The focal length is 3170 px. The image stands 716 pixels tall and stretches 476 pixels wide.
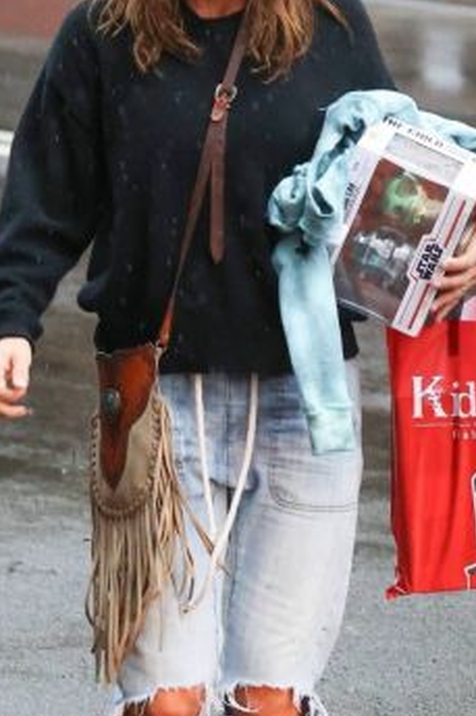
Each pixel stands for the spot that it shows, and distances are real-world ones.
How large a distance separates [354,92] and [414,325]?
1.18 ft

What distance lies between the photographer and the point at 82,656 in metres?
6.75

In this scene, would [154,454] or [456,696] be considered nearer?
[154,454]

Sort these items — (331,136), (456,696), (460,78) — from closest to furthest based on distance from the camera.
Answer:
(331,136), (456,696), (460,78)

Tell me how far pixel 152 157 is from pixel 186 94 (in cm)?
10

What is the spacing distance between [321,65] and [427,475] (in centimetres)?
65

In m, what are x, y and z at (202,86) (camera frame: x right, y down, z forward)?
(-0.05, -0.40, 4.68)

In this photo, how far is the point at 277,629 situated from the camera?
4755mm

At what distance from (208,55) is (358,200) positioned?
1.04 feet

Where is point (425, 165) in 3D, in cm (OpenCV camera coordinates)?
(27, -28, 463)

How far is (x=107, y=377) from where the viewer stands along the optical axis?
480cm

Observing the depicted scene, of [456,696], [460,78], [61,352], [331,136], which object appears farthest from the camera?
[460,78]

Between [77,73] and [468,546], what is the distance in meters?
0.94

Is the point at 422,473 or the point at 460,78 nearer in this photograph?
the point at 422,473

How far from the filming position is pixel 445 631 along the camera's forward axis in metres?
7.02

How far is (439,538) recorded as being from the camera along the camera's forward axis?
489cm

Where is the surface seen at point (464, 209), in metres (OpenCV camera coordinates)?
(0.33, -0.22, 4.61)

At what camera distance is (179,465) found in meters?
4.77

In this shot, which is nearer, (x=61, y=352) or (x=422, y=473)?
(x=422, y=473)

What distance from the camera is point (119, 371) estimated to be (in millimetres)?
4765

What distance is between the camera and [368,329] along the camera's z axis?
10.2 m

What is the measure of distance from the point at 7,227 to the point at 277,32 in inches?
20.6

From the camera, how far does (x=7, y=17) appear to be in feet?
57.9
